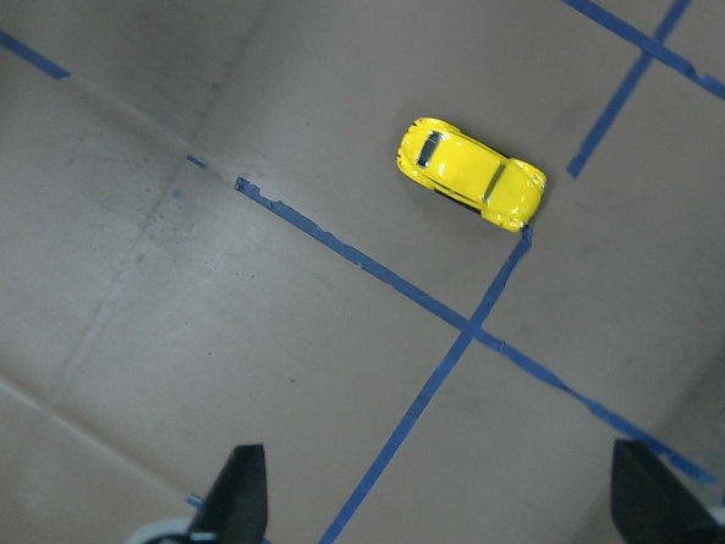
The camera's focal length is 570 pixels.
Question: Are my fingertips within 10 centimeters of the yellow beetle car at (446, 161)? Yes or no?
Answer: no

